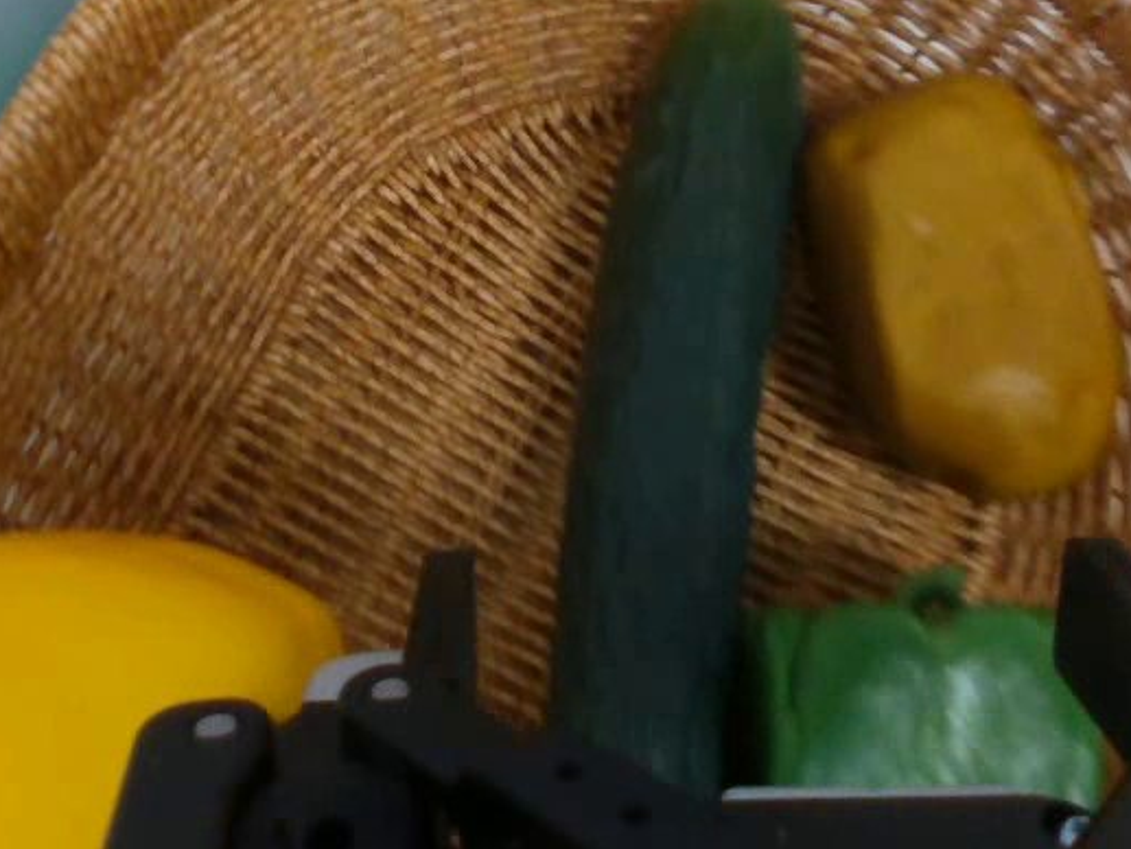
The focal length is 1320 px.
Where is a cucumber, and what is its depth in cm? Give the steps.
Pixel: (690, 281)
Opposite edges: (585, 368), (760, 391)
Size in the image = sqrt((760 - 585)^2 + (391 - 368)^2) = 177 px
True size: about 3.7 cm
Distance = focal length * true size / size in the image = 1320 * 3.7 / 177 = 27.6 cm
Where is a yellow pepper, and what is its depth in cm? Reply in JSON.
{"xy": [33, 650], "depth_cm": 22.1}
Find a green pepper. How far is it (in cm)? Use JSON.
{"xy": [924, 690], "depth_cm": 23.5}
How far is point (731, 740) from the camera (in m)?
0.257
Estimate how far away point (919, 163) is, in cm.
27.8
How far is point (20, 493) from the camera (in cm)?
27.7
